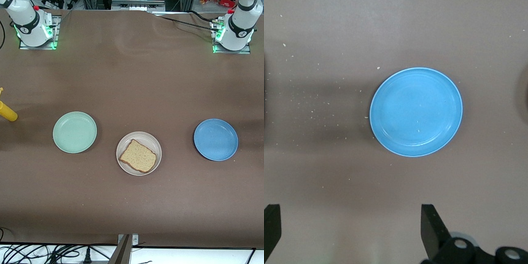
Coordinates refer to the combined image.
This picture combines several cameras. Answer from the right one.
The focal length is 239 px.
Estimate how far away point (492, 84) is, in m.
0.516
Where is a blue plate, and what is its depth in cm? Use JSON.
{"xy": [415, 112], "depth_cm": 52.6}
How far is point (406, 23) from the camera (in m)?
0.474
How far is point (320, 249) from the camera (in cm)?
64.5
